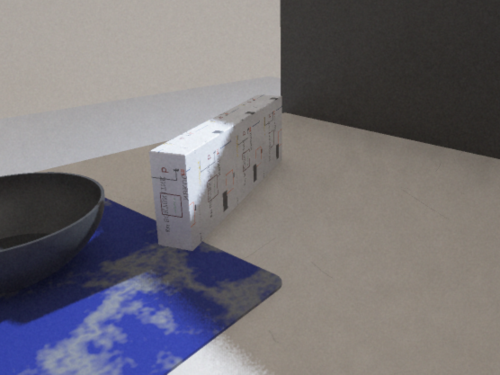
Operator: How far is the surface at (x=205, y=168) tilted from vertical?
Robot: 0°
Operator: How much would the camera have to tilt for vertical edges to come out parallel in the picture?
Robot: 23°
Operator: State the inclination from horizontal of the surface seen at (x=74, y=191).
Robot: 68°
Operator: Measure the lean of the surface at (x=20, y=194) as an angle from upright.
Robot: 26°
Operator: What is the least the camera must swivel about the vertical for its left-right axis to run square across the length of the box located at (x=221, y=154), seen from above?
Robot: 22°
